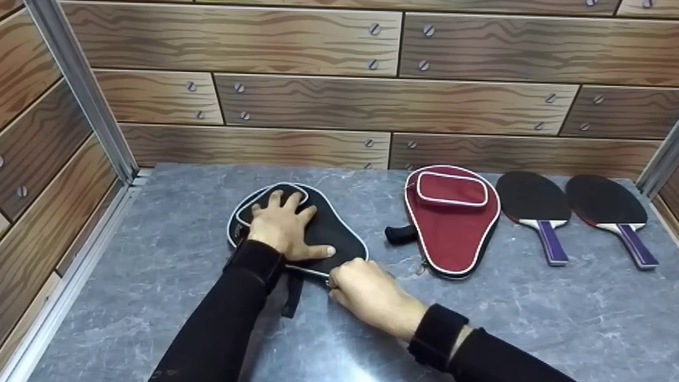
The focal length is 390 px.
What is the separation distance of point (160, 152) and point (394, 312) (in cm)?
66.2

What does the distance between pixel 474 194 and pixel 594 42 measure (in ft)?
1.121

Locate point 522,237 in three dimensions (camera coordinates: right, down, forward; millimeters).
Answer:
(359, 92, 756)

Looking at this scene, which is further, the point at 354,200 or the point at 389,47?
the point at 354,200

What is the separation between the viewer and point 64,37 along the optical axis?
706mm

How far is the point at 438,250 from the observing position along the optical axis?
0.722 m

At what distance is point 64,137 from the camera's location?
76.2 centimetres

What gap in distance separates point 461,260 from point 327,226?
250 millimetres

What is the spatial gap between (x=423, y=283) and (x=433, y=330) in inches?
7.23

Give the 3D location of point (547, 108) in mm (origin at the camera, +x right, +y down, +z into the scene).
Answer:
(416, -166, 765)

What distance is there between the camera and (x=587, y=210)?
790 millimetres

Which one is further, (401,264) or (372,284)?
(401,264)

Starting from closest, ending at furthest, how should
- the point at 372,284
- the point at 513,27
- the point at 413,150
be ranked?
the point at 372,284
the point at 513,27
the point at 413,150

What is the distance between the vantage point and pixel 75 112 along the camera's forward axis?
31.14 inches

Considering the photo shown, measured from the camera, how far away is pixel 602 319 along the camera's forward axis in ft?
2.108

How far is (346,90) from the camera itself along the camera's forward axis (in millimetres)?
765

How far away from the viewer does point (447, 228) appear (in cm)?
75.5

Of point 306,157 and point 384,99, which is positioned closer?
point 384,99

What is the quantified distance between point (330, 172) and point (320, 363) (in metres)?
0.420

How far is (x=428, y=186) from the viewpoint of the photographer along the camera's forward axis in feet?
2.588

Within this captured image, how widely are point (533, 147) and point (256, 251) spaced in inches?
24.99

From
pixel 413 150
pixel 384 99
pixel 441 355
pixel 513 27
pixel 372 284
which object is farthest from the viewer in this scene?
pixel 413 150

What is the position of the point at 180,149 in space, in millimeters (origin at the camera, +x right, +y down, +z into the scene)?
(-355, -92, 902)
